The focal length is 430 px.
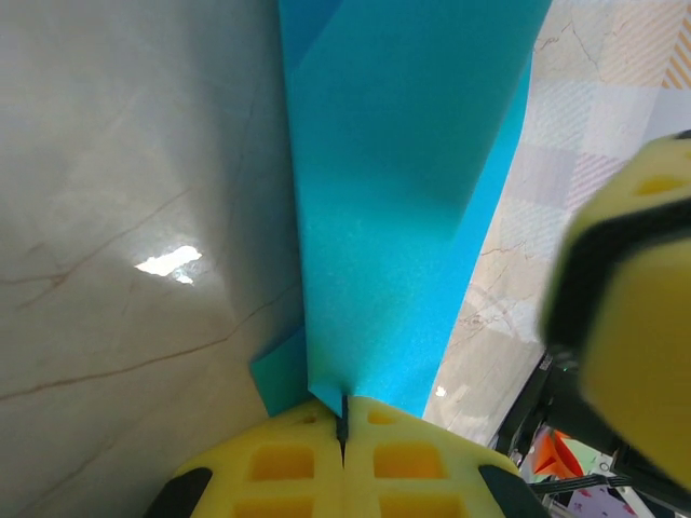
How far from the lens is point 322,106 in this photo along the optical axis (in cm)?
6.1

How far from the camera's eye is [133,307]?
50mm

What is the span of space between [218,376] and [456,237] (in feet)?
0.24

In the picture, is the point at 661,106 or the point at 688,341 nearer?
the point at 688,341

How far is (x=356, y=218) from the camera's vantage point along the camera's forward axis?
0.244 feet

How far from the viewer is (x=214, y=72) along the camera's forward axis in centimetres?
4.9

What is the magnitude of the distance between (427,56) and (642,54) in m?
0.30

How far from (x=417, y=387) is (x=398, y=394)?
0.036ft

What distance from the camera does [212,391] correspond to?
0.07 metres

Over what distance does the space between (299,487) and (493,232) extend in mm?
118

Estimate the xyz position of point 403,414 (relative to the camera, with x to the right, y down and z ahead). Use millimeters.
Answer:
(12, 29, 78)

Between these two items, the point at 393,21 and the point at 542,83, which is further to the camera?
the point at 542,83

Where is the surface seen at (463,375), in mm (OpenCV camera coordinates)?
(52, 48, 179)

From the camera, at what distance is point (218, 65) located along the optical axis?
1.93 inches

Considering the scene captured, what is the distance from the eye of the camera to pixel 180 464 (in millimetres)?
64

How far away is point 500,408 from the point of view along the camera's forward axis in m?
0.28

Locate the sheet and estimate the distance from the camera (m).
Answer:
[400,193], 0.081 m

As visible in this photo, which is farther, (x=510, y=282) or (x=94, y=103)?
(x=510, y=282)
